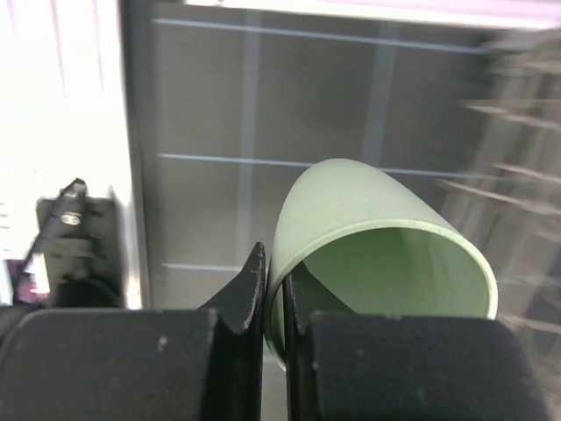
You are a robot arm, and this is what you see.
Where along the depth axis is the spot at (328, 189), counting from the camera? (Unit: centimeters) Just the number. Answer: 14.4
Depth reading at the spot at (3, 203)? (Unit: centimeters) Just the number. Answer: 29.4
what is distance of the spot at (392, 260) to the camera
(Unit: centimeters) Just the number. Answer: 16.9
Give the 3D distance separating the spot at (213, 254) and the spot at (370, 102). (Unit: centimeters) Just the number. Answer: 19.5
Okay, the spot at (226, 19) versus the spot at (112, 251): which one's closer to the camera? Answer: spot at (226, 19)
